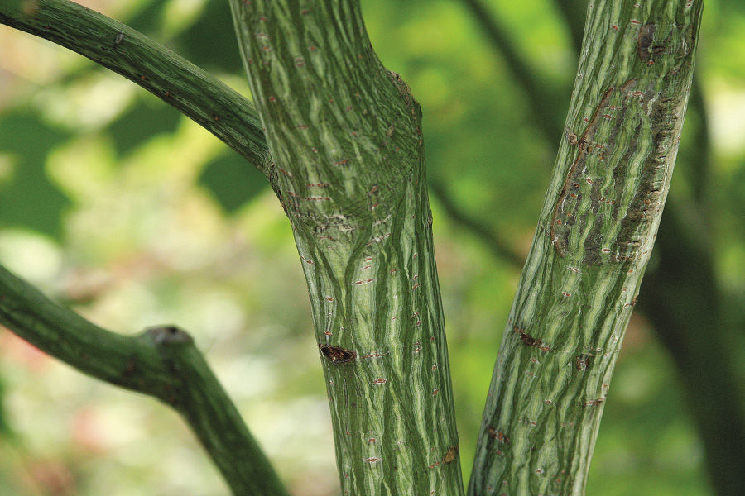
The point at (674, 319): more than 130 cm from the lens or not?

no

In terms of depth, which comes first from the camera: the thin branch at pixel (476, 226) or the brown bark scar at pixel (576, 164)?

the brown bark scar

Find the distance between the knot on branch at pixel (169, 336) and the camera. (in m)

0.458 m

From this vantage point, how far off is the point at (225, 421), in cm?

46.4 cm

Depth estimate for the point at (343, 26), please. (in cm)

34.5 cm

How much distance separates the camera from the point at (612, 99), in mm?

373 mm

